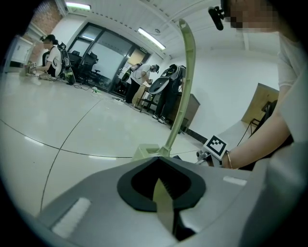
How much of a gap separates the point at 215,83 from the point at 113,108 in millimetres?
2136

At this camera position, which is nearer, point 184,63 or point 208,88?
point 208,88

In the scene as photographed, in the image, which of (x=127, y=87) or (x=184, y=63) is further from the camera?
(x=127, y=87)

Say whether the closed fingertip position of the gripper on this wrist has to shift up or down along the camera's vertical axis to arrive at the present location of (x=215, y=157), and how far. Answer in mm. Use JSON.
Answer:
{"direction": "down", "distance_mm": 46}

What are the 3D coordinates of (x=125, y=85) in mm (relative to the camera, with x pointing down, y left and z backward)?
(-1636, 1339, -2933)

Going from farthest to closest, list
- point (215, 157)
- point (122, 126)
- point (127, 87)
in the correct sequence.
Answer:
1. point (127, 87)
2. point (122, 126)
3. point (215, 157)

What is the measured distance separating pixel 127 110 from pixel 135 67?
4.910 ft

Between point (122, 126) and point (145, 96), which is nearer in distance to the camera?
point (122, 126)

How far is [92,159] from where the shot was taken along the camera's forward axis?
0.148 meters

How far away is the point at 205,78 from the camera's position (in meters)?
1.529

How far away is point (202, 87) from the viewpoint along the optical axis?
1568 mm

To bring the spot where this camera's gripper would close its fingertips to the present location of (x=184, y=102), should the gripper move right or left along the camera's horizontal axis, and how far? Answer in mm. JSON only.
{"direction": "right", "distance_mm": 51}

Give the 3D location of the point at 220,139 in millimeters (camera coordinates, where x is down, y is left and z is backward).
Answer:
(57, -201, -179)

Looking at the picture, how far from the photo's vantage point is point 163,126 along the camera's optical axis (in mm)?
1165

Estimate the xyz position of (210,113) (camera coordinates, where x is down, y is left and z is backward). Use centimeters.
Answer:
(-18.1, -117.8, -134.0)

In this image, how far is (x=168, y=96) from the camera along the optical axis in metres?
1.428

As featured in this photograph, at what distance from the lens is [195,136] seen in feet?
4.814

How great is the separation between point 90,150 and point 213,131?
5.627ft

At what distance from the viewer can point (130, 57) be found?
2.518 m

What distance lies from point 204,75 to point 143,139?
2.274 meters

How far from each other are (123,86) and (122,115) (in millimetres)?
2887

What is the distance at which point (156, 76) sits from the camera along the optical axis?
3167mm

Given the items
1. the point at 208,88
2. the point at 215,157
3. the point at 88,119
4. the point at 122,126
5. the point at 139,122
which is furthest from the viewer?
the point at 208,88

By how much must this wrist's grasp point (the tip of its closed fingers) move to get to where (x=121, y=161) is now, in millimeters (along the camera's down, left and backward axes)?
(72, 117, -89)

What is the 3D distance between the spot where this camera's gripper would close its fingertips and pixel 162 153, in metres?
0.045

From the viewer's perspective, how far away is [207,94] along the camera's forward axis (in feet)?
4.762

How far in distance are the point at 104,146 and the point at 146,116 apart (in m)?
1.025
